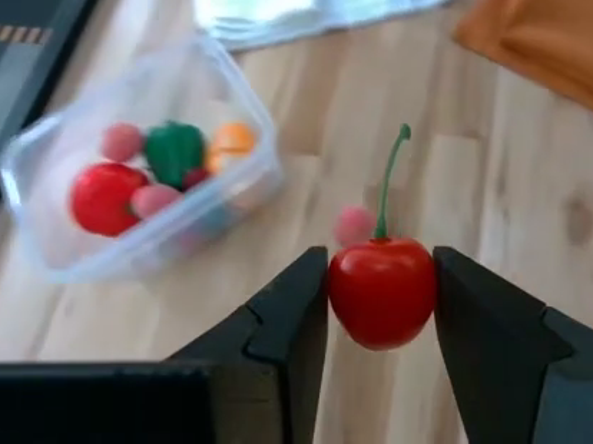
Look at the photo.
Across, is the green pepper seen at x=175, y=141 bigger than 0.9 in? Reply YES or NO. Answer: YES
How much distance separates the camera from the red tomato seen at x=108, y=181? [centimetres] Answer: approx. 33.4 cm
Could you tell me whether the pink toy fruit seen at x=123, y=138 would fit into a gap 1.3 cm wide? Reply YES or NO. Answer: NO
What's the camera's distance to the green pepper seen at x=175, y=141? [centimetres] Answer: approx. 34.9 cm
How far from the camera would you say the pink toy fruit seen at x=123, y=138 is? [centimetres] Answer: approx. 33.7 cm
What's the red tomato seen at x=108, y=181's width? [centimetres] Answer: approx. 4.3 cm
